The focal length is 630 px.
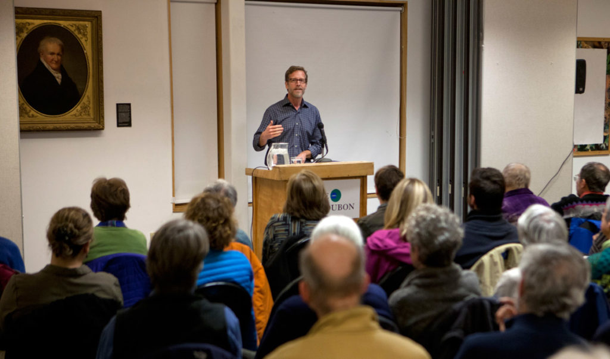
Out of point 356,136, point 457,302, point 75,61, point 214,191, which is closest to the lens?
point 457,302

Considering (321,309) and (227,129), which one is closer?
(321,309)

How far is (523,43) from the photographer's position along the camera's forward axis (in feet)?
20.5

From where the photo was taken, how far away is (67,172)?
5.72 meters

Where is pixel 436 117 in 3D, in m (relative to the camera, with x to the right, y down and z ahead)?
(1.46, -0.69, 6.95)

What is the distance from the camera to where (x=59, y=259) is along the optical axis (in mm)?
2379

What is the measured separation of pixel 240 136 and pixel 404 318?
4.09 m

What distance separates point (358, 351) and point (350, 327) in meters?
0.06

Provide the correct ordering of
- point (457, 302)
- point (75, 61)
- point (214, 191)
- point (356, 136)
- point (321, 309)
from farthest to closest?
point (356, 136), point (75, 61), point (214, 191), point (457, 302), point (321, 309)

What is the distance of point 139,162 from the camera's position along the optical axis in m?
5.96

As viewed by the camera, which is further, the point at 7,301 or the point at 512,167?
the point at 512,167

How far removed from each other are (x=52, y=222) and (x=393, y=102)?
511 centimetres

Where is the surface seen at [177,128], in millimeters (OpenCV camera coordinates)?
(-1251, -499, 6133)

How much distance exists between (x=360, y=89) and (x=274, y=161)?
2.09m

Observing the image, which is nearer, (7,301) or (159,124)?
(7,301)

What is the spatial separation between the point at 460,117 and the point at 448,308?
4783mm

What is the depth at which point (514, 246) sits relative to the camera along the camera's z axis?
8.81 feet

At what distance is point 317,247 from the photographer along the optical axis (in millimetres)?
1573

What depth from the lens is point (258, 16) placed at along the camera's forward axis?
6.39 metres

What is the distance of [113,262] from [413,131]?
16.1ft

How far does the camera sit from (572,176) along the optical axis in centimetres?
648

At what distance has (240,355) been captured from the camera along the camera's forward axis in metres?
1.98

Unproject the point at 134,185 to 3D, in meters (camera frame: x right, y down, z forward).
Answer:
(-1.62, 0.05, 5.96)
